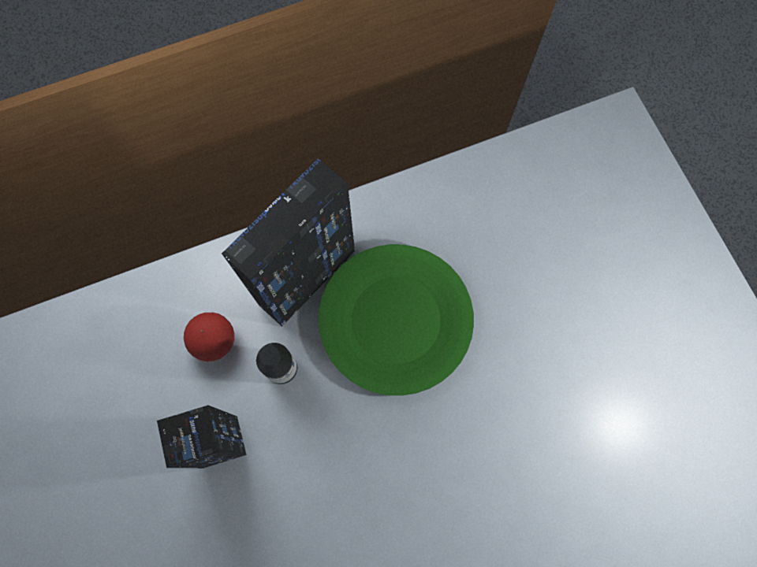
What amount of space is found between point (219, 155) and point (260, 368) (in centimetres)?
67.4

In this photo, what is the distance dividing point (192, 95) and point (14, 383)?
0.619 meters

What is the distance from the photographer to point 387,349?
3.675ft

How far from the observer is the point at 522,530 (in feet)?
3.420

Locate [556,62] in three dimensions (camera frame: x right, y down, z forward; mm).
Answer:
(627, -779, 2281)

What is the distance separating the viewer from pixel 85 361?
1.118m

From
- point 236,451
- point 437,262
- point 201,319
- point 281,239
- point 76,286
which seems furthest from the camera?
point 76,286

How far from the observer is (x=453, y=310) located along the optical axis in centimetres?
113.2

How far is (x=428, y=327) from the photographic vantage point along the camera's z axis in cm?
113.1

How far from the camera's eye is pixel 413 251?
115.4cm

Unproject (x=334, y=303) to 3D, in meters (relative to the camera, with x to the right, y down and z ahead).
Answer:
(-0.077, 0.035, 1.132)

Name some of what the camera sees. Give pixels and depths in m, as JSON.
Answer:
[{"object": "box", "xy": [200, 438], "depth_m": 0.891}, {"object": "plate", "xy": [396, 320], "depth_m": 1.135}]

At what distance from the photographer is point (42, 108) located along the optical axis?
1141 millimetres

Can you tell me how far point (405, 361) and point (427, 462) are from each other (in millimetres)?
171

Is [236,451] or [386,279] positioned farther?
[386,279]

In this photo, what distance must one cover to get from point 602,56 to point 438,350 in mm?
1642

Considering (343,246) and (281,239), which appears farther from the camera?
(343,246)

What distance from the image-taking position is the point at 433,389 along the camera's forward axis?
3.625ft
